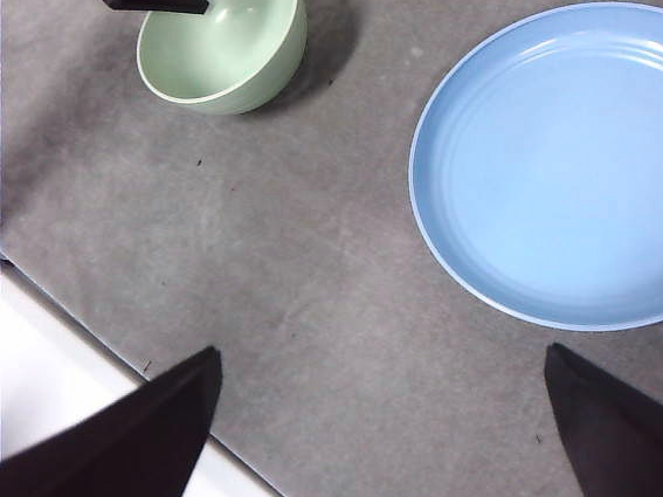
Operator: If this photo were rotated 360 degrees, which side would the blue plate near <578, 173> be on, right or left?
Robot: Right.
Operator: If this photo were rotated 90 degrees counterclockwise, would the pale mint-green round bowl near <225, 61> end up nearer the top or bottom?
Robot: Bottom.
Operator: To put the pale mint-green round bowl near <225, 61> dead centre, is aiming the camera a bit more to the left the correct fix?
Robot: Yes.
